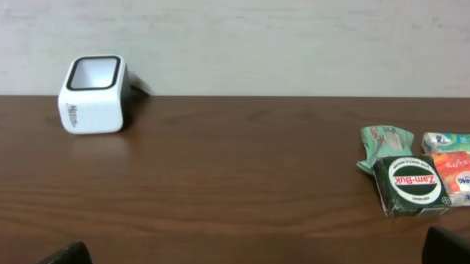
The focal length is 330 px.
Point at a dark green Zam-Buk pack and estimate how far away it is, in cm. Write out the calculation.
Position in the image: (413, 193)
Endpoints: (378, 187), (441, 183)
Apparent span = sqrt((441 - 378)**2 + (187 - 183)**2) = 63 px
Actual span ~ 6.4 cm
Distance from the camera = focal length * actual span / apparent span = 330 * 6.4 / 63 = 33.5 cm
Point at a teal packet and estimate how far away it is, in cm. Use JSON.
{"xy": [388, 140], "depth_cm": 41.7}
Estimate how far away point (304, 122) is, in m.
0.526
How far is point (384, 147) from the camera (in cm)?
40.4
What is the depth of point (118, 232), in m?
0.323
